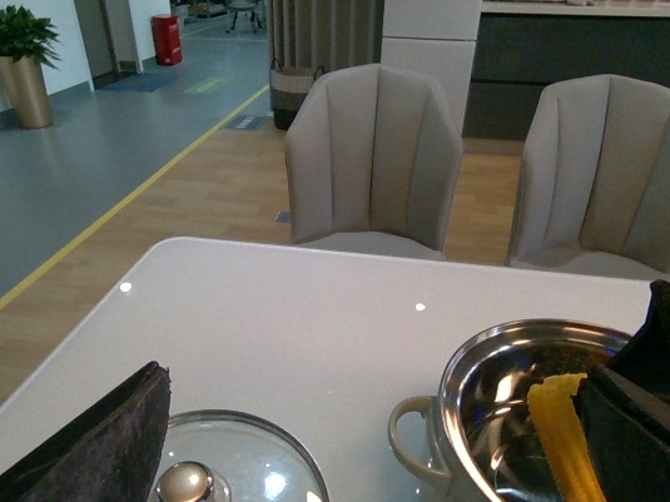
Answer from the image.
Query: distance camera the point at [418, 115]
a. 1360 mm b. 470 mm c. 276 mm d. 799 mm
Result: a. 1360 mm
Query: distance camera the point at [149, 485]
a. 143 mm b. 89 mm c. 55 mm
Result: b. 89 mm
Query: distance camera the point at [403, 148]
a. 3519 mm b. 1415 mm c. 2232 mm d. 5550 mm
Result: b. 1415 mm
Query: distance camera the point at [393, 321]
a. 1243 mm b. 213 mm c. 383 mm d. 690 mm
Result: d. 690 mm
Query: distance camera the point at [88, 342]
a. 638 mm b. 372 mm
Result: a. 638 mm
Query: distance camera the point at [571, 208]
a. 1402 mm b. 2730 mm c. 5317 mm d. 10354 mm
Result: a. 1402 mm
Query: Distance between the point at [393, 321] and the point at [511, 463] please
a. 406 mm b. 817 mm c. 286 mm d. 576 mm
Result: c. 286 mm
